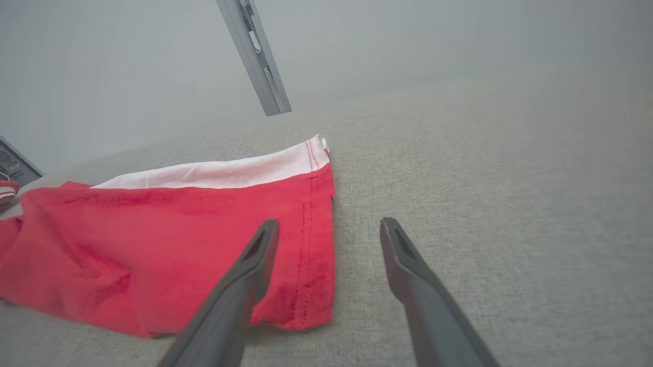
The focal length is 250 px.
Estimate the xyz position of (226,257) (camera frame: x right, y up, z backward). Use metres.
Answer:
(-0.061, -0.033, -0.152)

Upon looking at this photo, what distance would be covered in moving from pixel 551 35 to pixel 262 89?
2.063 ft

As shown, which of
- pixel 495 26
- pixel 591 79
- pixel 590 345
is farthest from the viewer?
pixel 495 26

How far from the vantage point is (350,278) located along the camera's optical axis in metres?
0.136

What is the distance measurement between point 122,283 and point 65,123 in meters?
0.951

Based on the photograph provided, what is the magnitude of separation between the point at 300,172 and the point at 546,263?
158 mm

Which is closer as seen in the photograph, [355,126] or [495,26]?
[355,126]

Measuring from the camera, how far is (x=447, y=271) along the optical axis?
0.414 feet

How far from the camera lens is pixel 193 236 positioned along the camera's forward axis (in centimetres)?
16.9

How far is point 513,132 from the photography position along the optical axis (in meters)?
0.194

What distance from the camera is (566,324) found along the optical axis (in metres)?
0.098

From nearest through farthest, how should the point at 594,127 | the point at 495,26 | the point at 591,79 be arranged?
the point at 594,127
the point at 591,79
the point at 495,26

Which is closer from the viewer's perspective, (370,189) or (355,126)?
(370,189)

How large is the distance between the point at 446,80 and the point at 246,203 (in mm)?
278

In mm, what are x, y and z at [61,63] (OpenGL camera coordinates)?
(-687, 362, -614)

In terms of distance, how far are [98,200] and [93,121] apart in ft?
2.553

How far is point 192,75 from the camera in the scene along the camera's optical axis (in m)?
0.611

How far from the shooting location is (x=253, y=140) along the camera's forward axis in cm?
30.2

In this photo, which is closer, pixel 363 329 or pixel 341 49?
pixel 363 329

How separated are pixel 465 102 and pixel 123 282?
1.042 feet

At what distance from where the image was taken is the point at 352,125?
0.269 meters

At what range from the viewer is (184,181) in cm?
20.7

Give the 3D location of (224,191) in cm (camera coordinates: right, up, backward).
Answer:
(-8.1, 0.9, -19.8)
